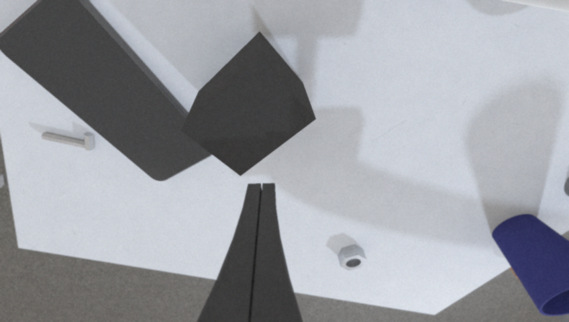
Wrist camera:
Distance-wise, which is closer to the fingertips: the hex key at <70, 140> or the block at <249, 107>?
The block is closer.
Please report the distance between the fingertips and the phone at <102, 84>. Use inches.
It's 6.6 inches.
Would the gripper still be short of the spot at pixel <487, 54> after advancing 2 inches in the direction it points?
yep
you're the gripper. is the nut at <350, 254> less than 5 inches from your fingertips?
nope
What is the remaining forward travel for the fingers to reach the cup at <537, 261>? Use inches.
Roughly 3.0 inches.
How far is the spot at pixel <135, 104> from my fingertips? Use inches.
My estimate: 6.1 inches.
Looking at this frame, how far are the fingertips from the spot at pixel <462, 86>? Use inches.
8.6 inches away.
